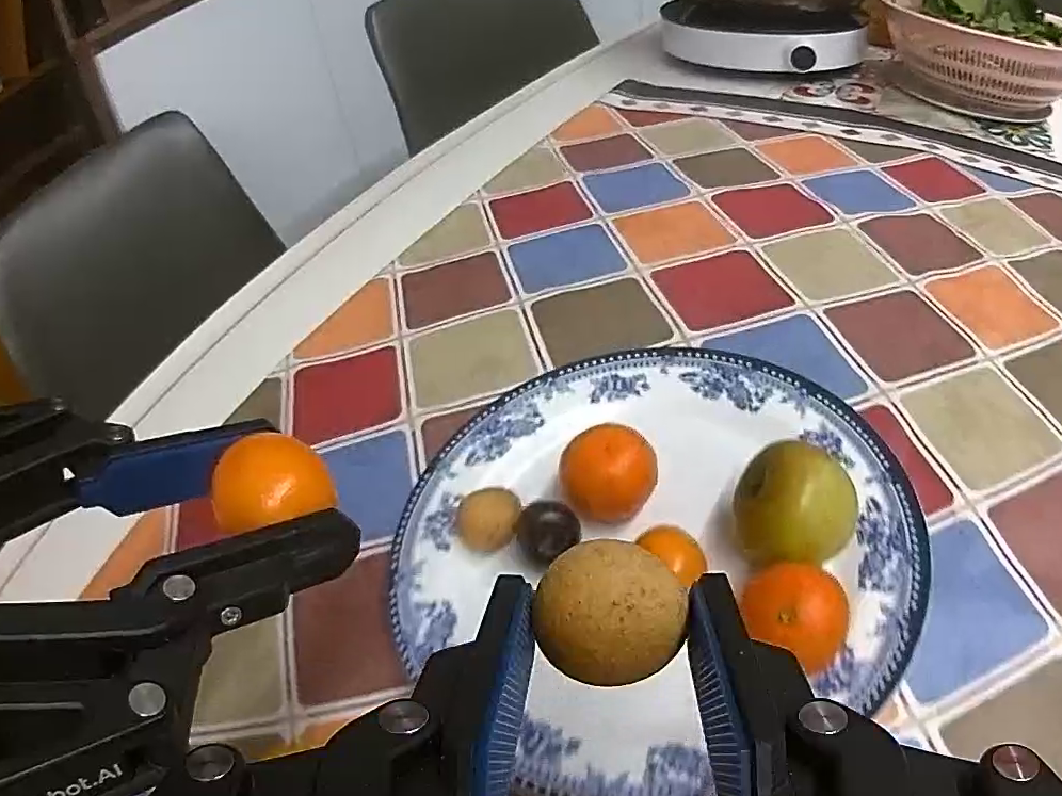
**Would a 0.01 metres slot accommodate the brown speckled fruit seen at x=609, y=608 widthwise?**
no

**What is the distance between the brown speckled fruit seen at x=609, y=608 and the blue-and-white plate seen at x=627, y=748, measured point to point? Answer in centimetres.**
13.0 centimetres

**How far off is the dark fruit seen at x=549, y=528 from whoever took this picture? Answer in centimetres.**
24.9 centimetres

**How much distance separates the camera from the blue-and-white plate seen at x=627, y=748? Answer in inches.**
8.0 inches

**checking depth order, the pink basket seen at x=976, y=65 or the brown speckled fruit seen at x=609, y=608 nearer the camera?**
the brown speckled fruit

